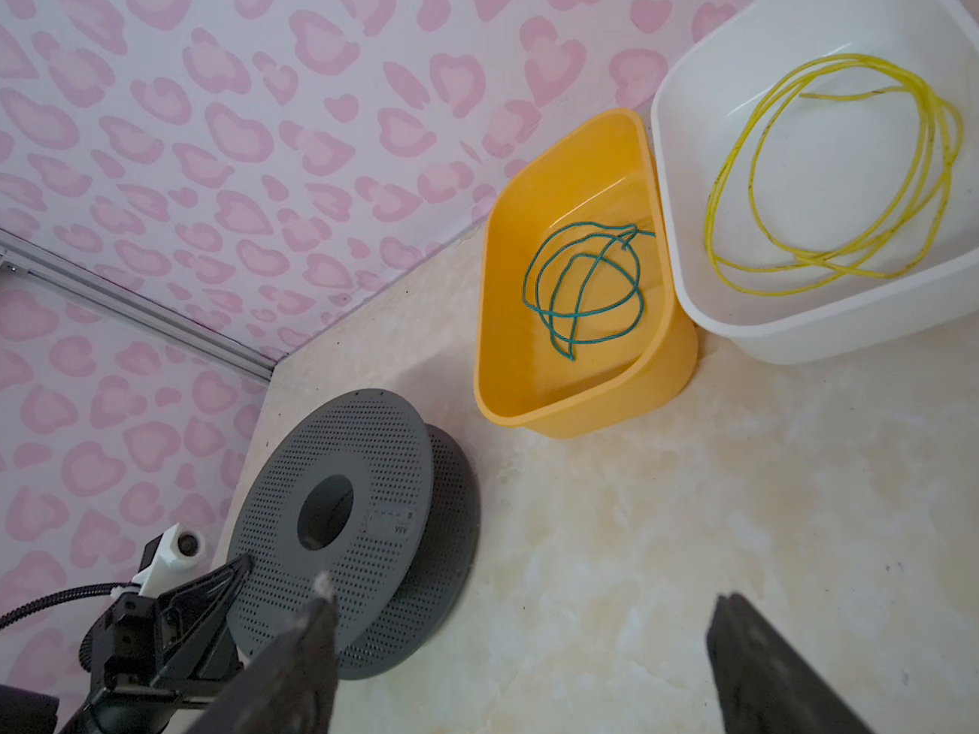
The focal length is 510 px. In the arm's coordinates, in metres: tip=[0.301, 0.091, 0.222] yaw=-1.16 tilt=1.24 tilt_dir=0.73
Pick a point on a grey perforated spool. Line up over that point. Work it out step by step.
Grey perforated spool: at (422, 602)
Where the gripper would land: (837, 692)
Offset right in the picture ~ -0.253 m
Offset up in the picture ~ 0.063 m
Picture right, in the arm's axes = (cos(yaw), sin(yaw)) = (cos(-1.16), sin(-1.16)) = (0.399, -0.917)
Picture up, in the arm's axes = (-sin(yaw), cos(yaw)) = (0.917, 0.399)
Move = offset right * picture right + offset up * picture up = -0.253 * (0.399, -0.917) + 0.063 * (0.917, 0.399) = (-0.043, 0.257) m
Goal = tip + move = (0.301, 0.091) + (-0.043, 0.257) = (0.258, 0.348) m
Length of the move = sqrt((-0.043)**2 + 0.257**2) = 0.261 m
Lined up already (within 0.02 m)? 0.261 >= 0.02, so no
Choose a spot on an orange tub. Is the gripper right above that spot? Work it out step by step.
Orange tub: at (592, 179)
Where the gripper would land: (837, 692)
Offset right in the picture ~ -0.068 m
Offset up in the picture ~ 0.372 m
Picture right, in the arm's axes = (cos(yaw), sin(yaw)) = (cos(-1.16), sin(-1.16)) = (0.399, -0.917)
Picture up, in the arm's axes = (-sin(yaw), cos(yaw)) = (0.917, 0.399)
Move = offset right * picture right + offset up * picture up = -0.068 * (0.399, -0.917) + 0.372 * (0.917, 0.399) = (0.314, 0.211) m
Goal = tip + move = (0.301, 0.091) + (0.314, 0.211) = (0.615, 0.302) m
Length of the move = sqrt(0.314**2 + 0.211**2) = 0.378 m
Lined up (within 0.02 m)? 0.378 >= 0.02, so no
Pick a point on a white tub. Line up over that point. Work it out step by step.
White tub: at (868, 1)
Where the gripper would land: (837, 692)
Offset right in the picture ~ 0.152 m
Offset up in the picture ~ 0.345 m
Picture right, in the arm's axes = (cos(yaw), sin(yaw)) = (cos(-1.16), sin(-1.16)) = (0.399, -0.917)
Picture up, in the arm's axes = (-sin(yaw), cos(yaw)) = (0.917, 0.399)
Move = offset right * picture right + offset up * picture up = 0.152 * (0.399, -0.917) + 0.345 * (0.917, 0.399) = (0.377, -0.002) m
Goal = tip + move = (0.301, 0.091) + (0.377, -0.002) = (0.678, 0.089) m
Length of the move = sqrt(0.377**2 + (-0.002)**2) = 0.377 m
Lined up already (within 0.02 m)? 0.377 >= 0.02, so no
